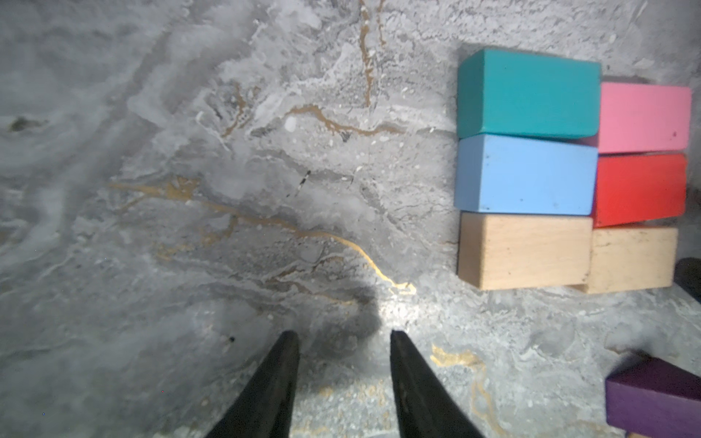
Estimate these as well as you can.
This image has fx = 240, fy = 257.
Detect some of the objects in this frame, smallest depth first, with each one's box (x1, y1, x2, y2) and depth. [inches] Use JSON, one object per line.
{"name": "teal block", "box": [457, 49, 601, 139], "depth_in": 3.7}
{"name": "light blue block", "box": [454, 134, 598, 215], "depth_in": 3.8}
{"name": "natural wood block", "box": [458, 212, 592, 290], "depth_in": 3.9}

